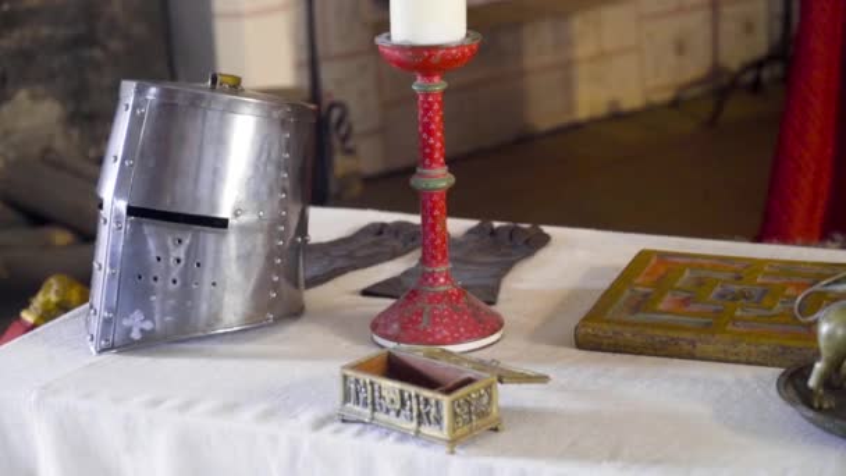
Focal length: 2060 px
What is the Euclidean distance between the red glass candlestick at (432, 183) and the metal great helm at (198, 213)?
A) 0.3 metres
B) 0.4 metres
A
What is the Euclidean distance between pixel (42, 361) and the casket lid at (476, 365)?
A) 0.5 metres
B) 1.1 metres
A
What is the Euclidean distance between pixel (166, 188) and pixel (144, 110)? (in m) Roughly is fine.
0.1 metres
Tell me how far into the scene the casket lid at (476, 365) sits, measured from the camera.
A) 3.3 metres
B) 2.1 metres
B
Under 6 metres from the camera, pixel (241, 258)?
A) Yes
B) No
A
Tell me how far into the scene pixel (42, 361) sits, measured from the camera.
A) 5.3 metres
B) 1.6 metres
C) 2.4 metres
D) 3.6 metres
C
is the red glass candlestick at (432, 183) further away than 5 metres from cam
A) Yes
B) No
B
